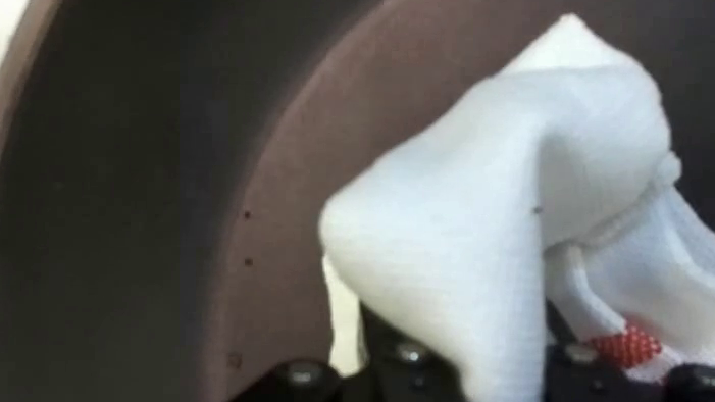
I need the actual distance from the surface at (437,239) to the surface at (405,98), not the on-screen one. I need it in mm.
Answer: 68
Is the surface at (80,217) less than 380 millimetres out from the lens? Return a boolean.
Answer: true
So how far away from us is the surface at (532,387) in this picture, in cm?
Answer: 12.2
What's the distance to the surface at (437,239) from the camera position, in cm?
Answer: 12.7
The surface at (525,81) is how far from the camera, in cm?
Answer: 14.3
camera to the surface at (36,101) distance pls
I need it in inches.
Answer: 5.8
